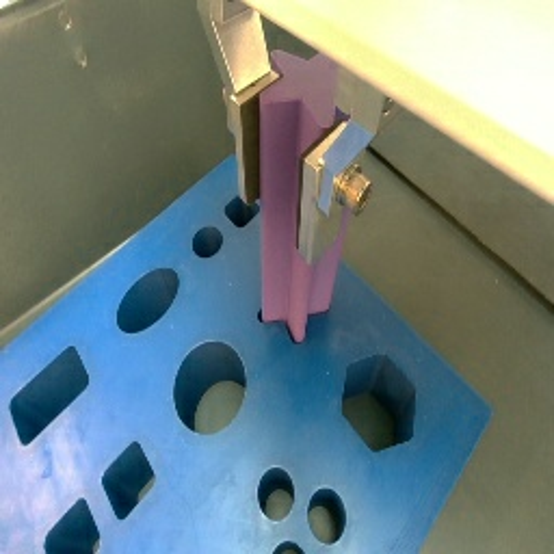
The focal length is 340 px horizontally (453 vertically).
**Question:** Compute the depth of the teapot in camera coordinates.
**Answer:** I can't find the teapot in this picture.

**Question:** Give a pixel on a hexagon, and its distance along the optical axis in metres.
**Answer:** [373, 407], 0.233 m

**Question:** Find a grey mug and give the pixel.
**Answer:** I can't find the grey mug in this picture.

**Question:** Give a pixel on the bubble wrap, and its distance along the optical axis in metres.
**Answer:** This photo doesn't show any bubble wrap.

**Question:** i need the depth for the blue board at [293, 425]
**Answer:** ~0.185 m.

